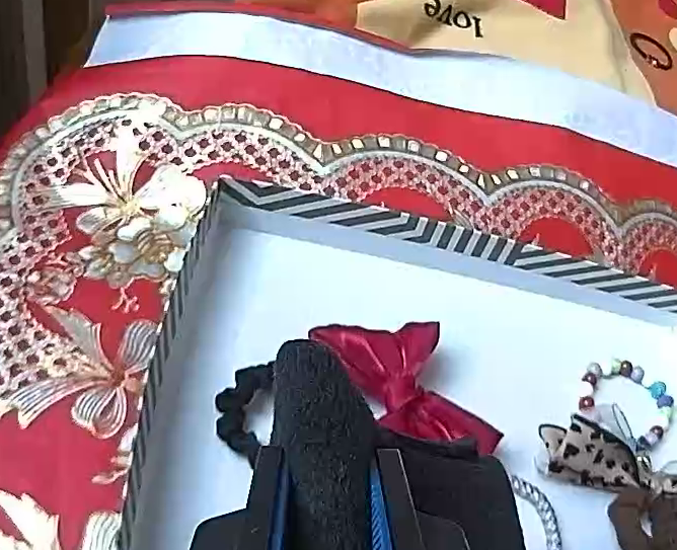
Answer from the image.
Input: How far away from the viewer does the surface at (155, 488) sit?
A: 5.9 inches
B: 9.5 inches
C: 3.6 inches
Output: B
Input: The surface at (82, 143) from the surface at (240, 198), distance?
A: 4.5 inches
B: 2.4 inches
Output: A
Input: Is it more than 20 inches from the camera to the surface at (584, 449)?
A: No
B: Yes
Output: A
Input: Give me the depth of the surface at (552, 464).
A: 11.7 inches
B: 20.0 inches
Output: A
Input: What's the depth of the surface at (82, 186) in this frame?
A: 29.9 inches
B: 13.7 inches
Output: B
